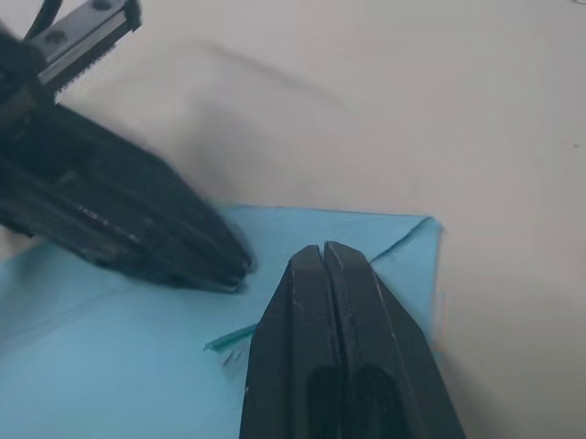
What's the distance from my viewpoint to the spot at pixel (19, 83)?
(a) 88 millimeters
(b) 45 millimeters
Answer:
(a) 88 millimeters
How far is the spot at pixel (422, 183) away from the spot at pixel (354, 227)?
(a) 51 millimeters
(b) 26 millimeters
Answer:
(b) 26 millimeters
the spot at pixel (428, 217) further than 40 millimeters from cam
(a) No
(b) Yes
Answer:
(b) Yes
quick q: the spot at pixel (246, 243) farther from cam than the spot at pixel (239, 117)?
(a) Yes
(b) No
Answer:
(b) No
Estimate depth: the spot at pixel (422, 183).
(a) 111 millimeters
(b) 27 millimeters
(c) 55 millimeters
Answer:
(a) 111 millimeters
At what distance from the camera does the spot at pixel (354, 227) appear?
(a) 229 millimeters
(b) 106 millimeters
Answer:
(b) 106 millimeters
